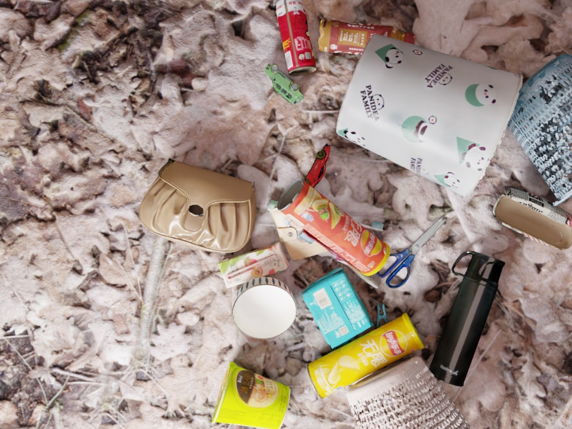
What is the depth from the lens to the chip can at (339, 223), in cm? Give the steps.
Opposite edges: (284, 191), (383, 266)
True size across the view ≈ 22.2 cm
Size in the image = √((383 - 284)² + (266 - 191)²) = 124 px
Focal length ≈ 550 px
Distance = focal length × true size / size in the image = 550 × 22.2 / 124 = 98.5 cm
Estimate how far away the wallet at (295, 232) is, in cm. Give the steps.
Opposite edges: (269, 203), (327, 252)
True size across the view ≈ 14.0 cm
Size in the image = √((327 - 269)² + (252 - 203)²) = 76 px
Distance = focal length × true size / size in the image = 550 × 14.0 / 76 = 101.3 cm
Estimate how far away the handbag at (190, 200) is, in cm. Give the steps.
Opposite edges: (144, 194), (254, 225)
True size across the view ≈ 20.8 cm
Size in the image = √((254 - 144)² + (225 - 194)²) = 114 px
Distance = focal length × true size / size in the image = 550 × 20.8 / 114 = 100.4 cm
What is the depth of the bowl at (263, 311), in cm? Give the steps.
Opposite edges: (231, 307), (296, 307)
True size across the view ≈ 11.9 cm
Size in the image = 296 - 231 = 65 px
Distance = focal length × true size / size in the image = 550 × 11.9 / 65 = 100.7 cm
